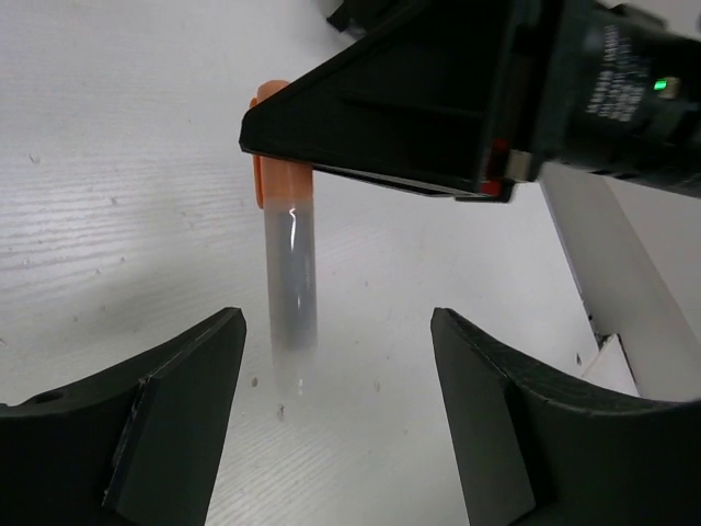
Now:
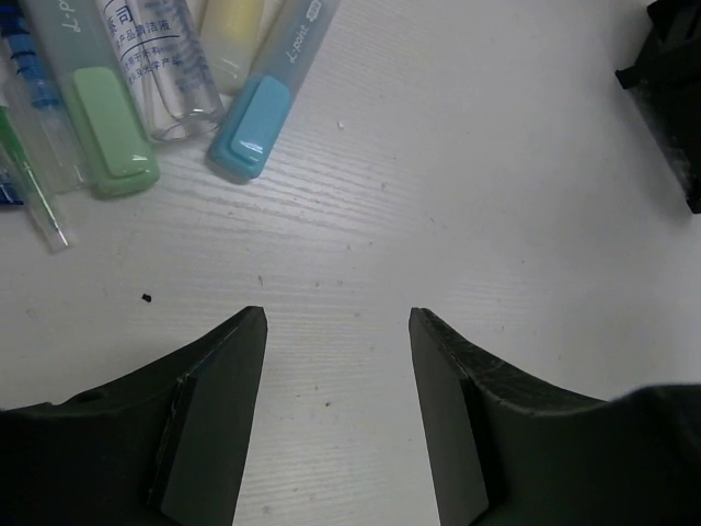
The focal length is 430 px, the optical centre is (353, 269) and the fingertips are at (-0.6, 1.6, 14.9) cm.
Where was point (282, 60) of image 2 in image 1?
out of view
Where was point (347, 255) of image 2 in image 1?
[100, 280]
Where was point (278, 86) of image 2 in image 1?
out of view
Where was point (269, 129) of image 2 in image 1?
out of view
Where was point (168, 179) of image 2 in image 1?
out of view
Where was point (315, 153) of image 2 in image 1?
[14, 196]
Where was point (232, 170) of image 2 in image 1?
out of view
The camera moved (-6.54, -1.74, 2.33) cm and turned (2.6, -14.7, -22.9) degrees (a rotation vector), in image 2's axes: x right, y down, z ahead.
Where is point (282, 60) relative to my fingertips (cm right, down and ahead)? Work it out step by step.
Same point in image 1: out of view, so can't triangulate
Estimated depth ≈ 20.1 cm
Right of the camera = (x − centre x) × depth ÷ focal length = (282 − 353) × 20.1 ÷ 430 = -3.3 cm
Down from the camera = (y − centre y) × depth ÷ focal length = (60 − 269) × 20.1 ÷ 430 = -9.8 cm
From the fingertips = (right, down, depth) − fingertips = (-3.3, -9.8, 20.1) − (-0.6, 1.6, 14.9) = (-2.7, -11.4, 5.2) cm
Between the fingers? no
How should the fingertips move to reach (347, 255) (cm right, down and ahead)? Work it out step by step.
Same point in image 1: (100, 280)
Lens distortion: small
With the camera's turn undone = (100, 280) rotated by (-2.6, 14.7, 22.9) degrees = (239, 228)
Disparity in x = 239 − 347 = -108 px
Pixels from centre = 239 − 353 = -114 px
Depth = (focal length × move right − pixels from centre × move ahead) ÷ disparity = (430 × (-6.54) − (-114) × 2.33) ÷ (-108) = (-2812.2 − (-265.62)) ÷ (-108) = -2546.58 ÷ (-108) = 23.6 cm
Right of the camera = (x − centre x) × depth ÷ focal length = (347 − 353) × 23.6 ÷ 430 = -0.3 cm
Down from the camera = (y − centre y) × depth ÷ focal length = (255 − 269) × 23.6 ÷ 430 = -0.8 cm
From the fingertips = (right, down, depth) − fingertips = (-0.3, -0.8, 23.6) − (-0.6, 1.6, 14.9) = (0.3, -2.4, 8.7) cm
Between the fingers? no
